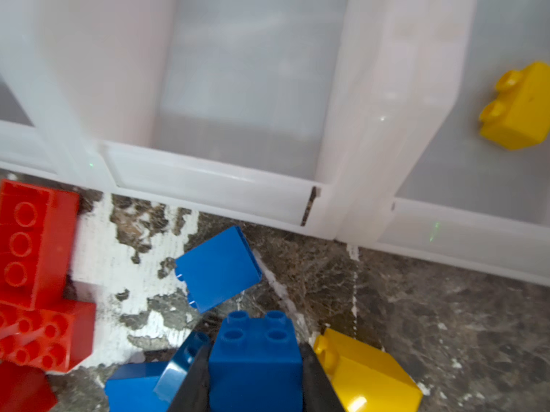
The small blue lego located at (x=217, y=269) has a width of 0.04 m.
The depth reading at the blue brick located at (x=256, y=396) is 0.07 m.
